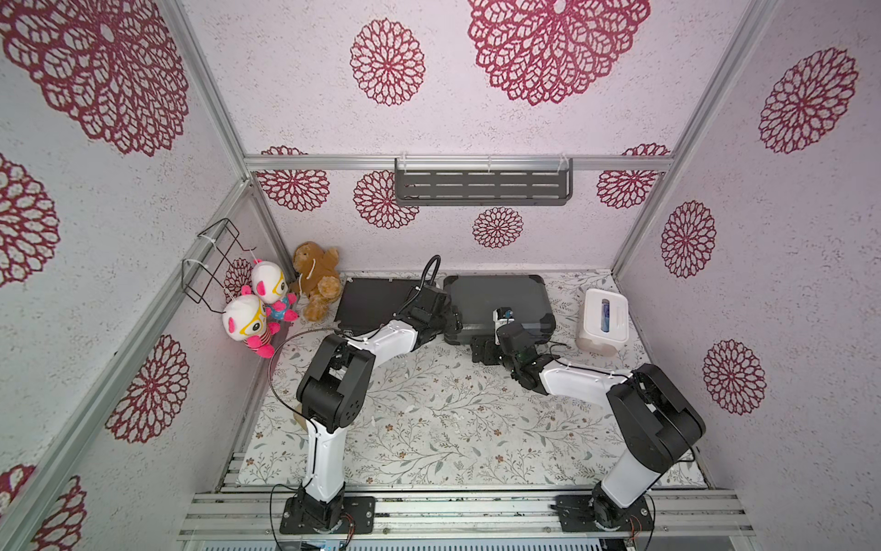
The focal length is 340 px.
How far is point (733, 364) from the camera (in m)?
0.79
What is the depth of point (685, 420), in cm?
48.6
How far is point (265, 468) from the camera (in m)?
0.82
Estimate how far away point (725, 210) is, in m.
0.81
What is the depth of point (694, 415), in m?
0.49
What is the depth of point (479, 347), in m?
0.87
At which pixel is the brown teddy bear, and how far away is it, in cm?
(316, 278), 112.0 cm
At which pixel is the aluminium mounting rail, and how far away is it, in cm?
(473, 513), 76.9 cm
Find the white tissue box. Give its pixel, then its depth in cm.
(604, 327), 101.0 cm
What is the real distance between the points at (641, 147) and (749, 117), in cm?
23.0
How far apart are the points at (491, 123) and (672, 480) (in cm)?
98.2
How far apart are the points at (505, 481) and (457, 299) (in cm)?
50.9
